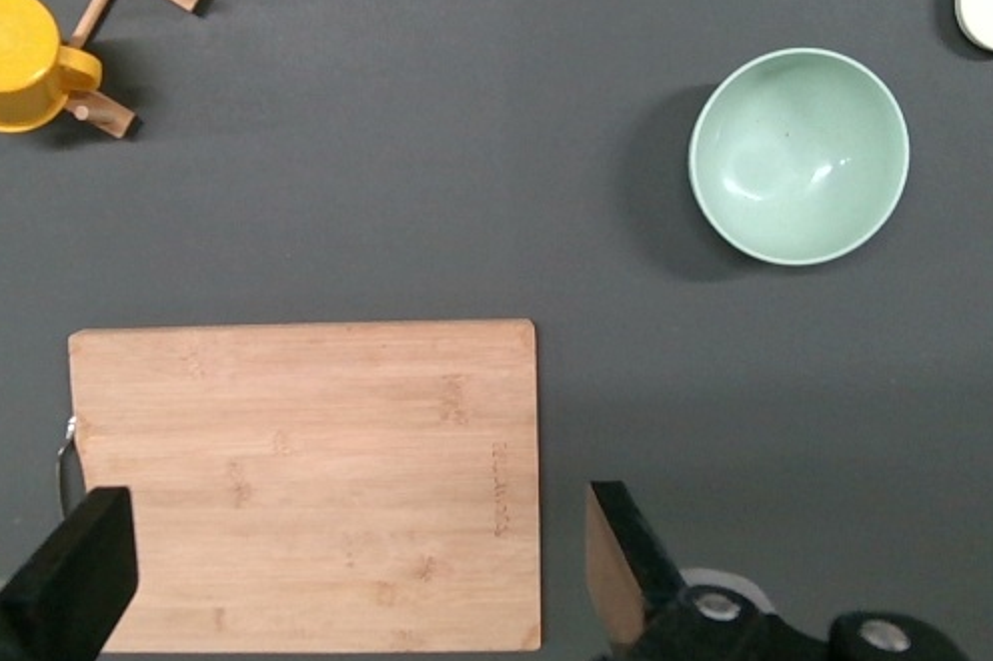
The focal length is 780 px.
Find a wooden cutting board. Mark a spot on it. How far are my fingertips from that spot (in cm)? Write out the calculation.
Where the fingertips would meet: at (363, 534), depth: about 16.4 cm
Wooden cutting board: at (333, 481), depth: about 55.0 cm
Forward = object depth - fingertip depth = 55.0 - 16.4 = 38.6 cm
Right of the fingertips: about -4.6 cm
Down from the fingertips: about 10.9 cm
Total distance = sqrt(forward^2 + right^2 + down^2) = sqrt(38.6^2 + (-4.6)^2 + 10.9^2) = 40.4 cm
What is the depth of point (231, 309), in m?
0.555
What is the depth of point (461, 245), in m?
0.545
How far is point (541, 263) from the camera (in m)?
0.544
